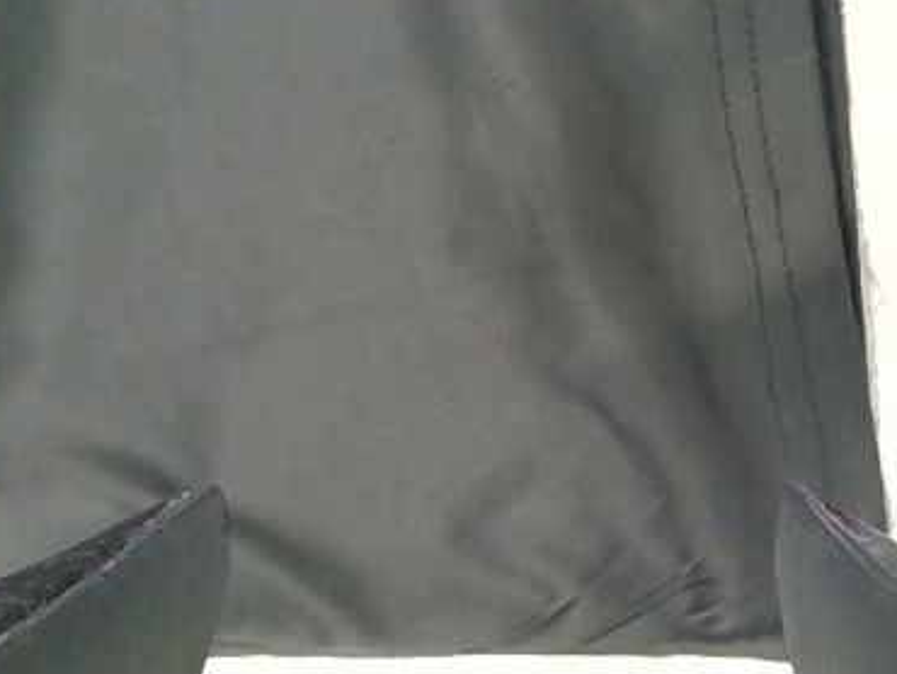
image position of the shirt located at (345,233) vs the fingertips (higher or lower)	higher
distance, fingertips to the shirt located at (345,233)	4 in
